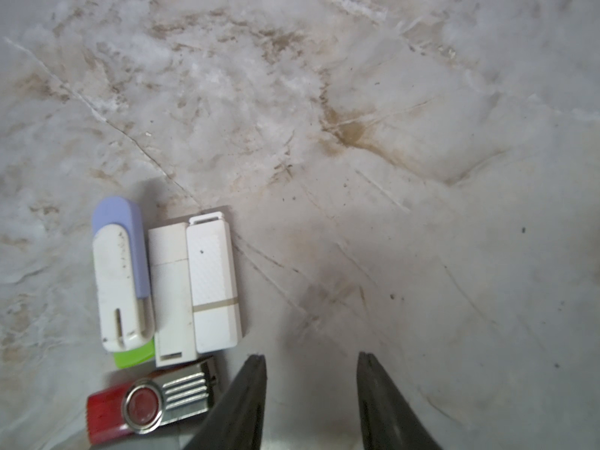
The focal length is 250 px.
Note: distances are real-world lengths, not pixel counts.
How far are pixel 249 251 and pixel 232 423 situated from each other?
0.218 feet

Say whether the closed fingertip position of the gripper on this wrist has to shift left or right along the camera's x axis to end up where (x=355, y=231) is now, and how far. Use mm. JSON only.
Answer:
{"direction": "right", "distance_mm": 20}

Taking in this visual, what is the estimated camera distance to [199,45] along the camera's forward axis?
0.462ft

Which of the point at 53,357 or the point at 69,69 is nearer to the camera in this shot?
the point at 53,357

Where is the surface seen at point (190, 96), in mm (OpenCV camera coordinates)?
(-58, -63, 137)

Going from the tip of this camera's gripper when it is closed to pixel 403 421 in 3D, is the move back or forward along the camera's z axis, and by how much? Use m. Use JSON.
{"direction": "back", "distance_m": 0.033}

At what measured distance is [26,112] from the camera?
0.147 metres

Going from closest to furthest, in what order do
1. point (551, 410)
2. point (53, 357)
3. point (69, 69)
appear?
point (551, 410)
point (53, 357)
point (69, 69)

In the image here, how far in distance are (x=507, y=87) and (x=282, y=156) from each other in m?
0.114

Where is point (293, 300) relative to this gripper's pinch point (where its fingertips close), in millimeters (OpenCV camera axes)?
(-8, -18, 20)

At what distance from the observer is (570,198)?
4.21 inches

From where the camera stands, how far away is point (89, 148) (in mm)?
139

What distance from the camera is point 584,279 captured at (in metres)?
0.101

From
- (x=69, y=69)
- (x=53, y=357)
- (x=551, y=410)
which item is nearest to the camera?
(x=551, y=410)

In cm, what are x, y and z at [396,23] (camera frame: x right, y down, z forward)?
(5.1, -9.9, 12.9)

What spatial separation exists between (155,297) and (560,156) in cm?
19.3

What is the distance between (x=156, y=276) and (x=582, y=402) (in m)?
0.183

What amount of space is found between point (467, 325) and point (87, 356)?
17.2 cm

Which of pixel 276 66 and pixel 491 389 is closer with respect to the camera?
pixel 491 389

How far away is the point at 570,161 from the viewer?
10.9cm

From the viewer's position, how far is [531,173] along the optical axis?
4.35 inches

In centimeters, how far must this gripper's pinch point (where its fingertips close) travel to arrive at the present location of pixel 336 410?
2.7

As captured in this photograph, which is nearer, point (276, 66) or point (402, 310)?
point (402, 310)

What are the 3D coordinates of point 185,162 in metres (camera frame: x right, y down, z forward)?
(-0.058, -0.030, 0.131)

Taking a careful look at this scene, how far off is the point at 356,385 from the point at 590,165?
0.459 feet

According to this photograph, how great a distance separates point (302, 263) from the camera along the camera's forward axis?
0.383 feet

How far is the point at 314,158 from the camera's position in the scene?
0.124 m
